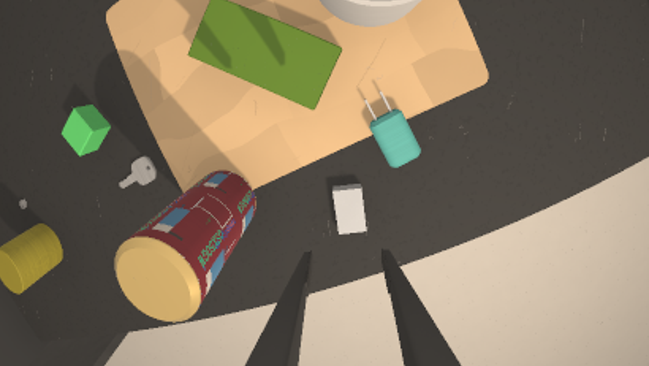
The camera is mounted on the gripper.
Is the can located at [185, 246] to the gripper's left or to its right?
Pretty sure it's left.
Give the horizontal offset in the image from the fingertips to the charger located at [394, 137].
1.5 in right or so.
How far should you strafe to line up with the block located at [265, 51]?
About 2.2 in left.
how much further forward from the gripper tips to the block located at [86, 129]
4.2 in.
What is the remaining forward travel for the fingers to reach the block located at [265, 51]?
4.2 in ahead.
